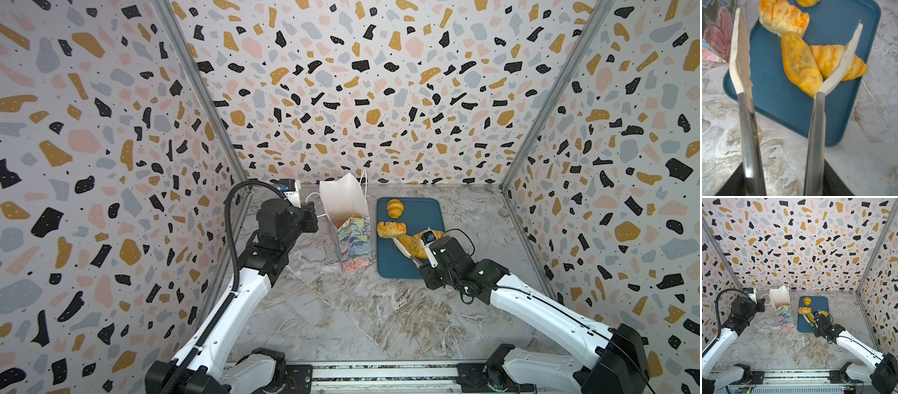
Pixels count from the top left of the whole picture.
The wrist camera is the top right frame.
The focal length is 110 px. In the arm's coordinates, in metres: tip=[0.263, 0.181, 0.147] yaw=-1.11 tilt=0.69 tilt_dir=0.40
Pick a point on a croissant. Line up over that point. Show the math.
Croissant: pixel (833, 57)
Spot straight below the gripper: (779, 139)
Error right in the image ≈ 0.104 m
Error up in the image ≈ 0.147 m
Image right, in the arm's axes = (cos(yaw), sin(yaw)) = (cos(-1.11), sin(-1.11)) = (0.445, -0.896)
Image up, in the arm's axes = (-sin(yaw), cos(yaw)) = (0.896, 0.445)
Move = error right * image right + error up * image up = 0.104 * (0.445, -0.896) + 0.147 * (0.896, 0.445) = (0.178, -0.028) m
New position = tip + move = (0.263, 0.181) + (0.178, -0.028) = (0.441, 0.153) m
Length of the move = sqrt(0.178^2 + (-0.028)^2) = 0.180 m
Already lined up (within 0.02 m)? 0.180 >= 0.02, so no
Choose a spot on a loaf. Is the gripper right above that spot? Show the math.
Loaf: pixel (799, 64)
Spot straight below the gripper: (779, 139)
Error right in the image ≈ 0.036 m
Error up in the image ≈ 0.132 m
Image right, in the arm's axes = (cos(yaw), sin(yaw)) = (cos(-1.11), sin(-1.11)) = (0.445, -0.896)
Image up, in the arm's axes = (-sin(yaw), cos(yaw)) = (0.896, 0.445)
Move = error right * image right + error up * image up = 0.036 * (0.445, -0.896) + 0.132 * (0.896, 0.445) = (0.134, 0.026) m
New position = tip + move = (0.263, 0.181) + (0.134, 0.026) = (0.397, 0.207) m
Length of the move = sqrt(0.134^2 + 0.026^2) = 0.136 m
Lined up (within 0.02 m)? 0.136 >= 0.02, so no
